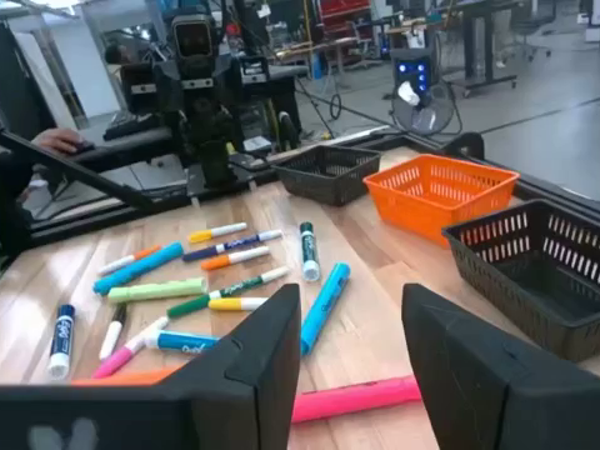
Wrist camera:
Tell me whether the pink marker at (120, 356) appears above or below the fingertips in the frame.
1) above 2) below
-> 2
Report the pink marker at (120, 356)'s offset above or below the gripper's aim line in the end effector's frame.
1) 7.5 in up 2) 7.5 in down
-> 2
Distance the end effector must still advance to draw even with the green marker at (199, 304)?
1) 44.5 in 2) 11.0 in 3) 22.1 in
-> 2
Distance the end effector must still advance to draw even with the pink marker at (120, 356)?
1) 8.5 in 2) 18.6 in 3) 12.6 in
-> 1
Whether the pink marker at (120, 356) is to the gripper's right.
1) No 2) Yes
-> 1
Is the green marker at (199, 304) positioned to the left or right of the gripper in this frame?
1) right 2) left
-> 2
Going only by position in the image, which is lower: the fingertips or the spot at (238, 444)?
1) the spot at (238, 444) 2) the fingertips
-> 1
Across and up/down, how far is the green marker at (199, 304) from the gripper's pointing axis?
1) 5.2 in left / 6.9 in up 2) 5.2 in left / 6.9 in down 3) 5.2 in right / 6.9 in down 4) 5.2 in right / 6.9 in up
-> 2
